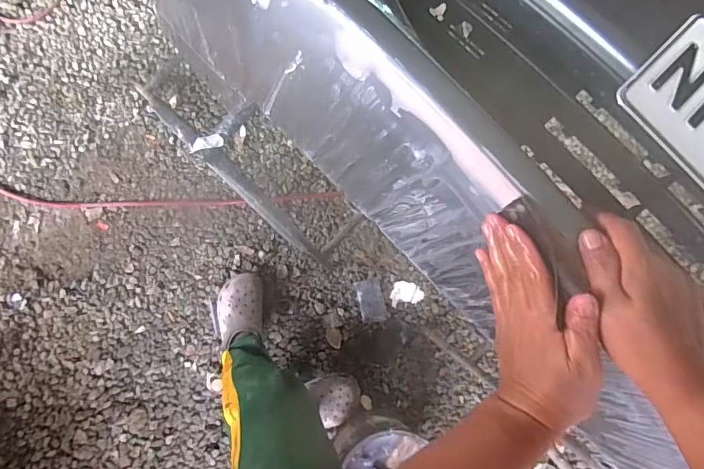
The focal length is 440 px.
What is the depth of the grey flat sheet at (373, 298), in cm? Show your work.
Endpoints: (365, 279), (377, 322)
Physical size ≈ 12.8 cm
Apparent size = √((377 - 365)² + (322 - 279)²) = 45 px
Depth = focal length · physical size / apparent size = 440 · 12.8 / 45 = 125.2 cm
